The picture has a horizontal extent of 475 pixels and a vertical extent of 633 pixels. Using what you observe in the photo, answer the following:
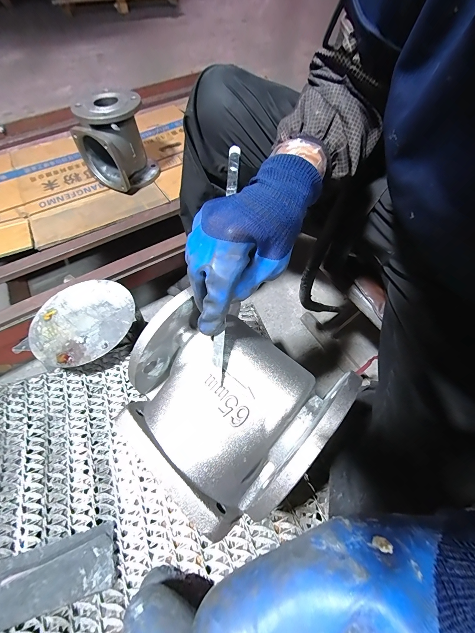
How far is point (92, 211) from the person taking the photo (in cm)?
76.3

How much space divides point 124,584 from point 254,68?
8.096 ft

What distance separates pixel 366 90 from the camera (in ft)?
0.855

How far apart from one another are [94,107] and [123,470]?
0.837m

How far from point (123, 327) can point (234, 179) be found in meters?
0.282

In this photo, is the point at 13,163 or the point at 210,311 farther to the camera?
the point at 13,163

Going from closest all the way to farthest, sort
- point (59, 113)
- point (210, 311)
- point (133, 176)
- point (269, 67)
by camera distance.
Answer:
point (210, 311), point (133, 176), point (59, 113), point (269, 67)

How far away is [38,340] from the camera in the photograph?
41.6 cm

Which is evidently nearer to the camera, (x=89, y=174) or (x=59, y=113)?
(x=89, y=174)

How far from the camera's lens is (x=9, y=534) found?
0.321 meters

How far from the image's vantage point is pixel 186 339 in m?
0.291

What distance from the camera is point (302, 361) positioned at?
0.630 m

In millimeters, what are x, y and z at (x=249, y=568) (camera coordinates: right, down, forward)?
(4, 90, 92)

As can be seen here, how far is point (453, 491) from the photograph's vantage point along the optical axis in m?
0.175

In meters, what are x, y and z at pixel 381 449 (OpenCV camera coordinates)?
(0.125, 0.116, 0.227)

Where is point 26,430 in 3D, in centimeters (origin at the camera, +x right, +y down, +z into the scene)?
(-31.4, 16.9, 38.6)

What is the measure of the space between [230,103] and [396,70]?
0.239 m

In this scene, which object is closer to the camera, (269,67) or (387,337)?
(387,337)

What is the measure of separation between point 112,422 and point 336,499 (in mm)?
316

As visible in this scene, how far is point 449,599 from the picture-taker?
82mm

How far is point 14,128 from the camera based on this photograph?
101.8 centimetres

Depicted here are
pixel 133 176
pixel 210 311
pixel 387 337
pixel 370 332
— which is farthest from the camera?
pixel 133 176

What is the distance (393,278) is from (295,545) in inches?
13.36
